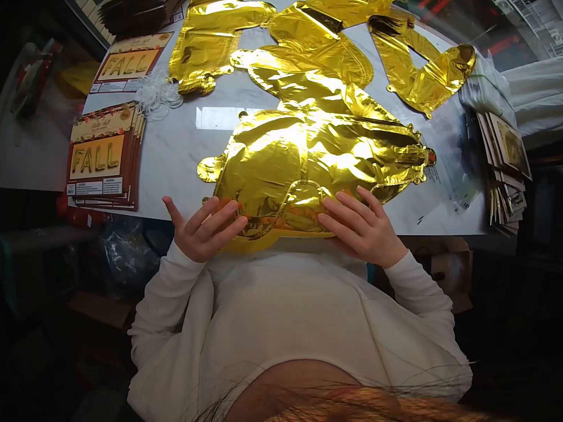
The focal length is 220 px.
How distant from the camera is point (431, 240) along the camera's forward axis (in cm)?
70.0

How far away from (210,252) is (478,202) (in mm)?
628

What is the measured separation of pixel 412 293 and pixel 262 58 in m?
0.52

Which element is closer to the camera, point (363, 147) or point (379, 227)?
point (379, 227)

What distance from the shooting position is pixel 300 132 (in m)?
0.34

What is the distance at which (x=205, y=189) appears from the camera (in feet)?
1.10

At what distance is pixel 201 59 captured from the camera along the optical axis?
31.5cm

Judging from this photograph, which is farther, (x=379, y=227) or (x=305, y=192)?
(x=305, y=192)

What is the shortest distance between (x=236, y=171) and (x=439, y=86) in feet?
1.71

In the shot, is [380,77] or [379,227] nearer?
[379,227]

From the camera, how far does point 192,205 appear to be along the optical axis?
13.31 inches

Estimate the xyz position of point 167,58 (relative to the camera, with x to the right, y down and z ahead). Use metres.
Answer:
(-0.240, -0.297, 0.308)

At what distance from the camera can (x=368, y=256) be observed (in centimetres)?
32.2

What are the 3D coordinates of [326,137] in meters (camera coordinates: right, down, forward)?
(0.075, -0.124, 0.348)

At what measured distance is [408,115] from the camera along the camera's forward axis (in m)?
0.36

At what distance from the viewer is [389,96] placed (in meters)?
0.36

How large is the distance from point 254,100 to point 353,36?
0.28 meters

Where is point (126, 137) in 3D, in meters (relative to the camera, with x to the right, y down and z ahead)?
(-0.282, -0.125, 0.298)

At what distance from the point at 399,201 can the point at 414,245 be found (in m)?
0.46

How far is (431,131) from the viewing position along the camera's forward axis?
36.7 cm

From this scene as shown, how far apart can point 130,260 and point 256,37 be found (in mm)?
781
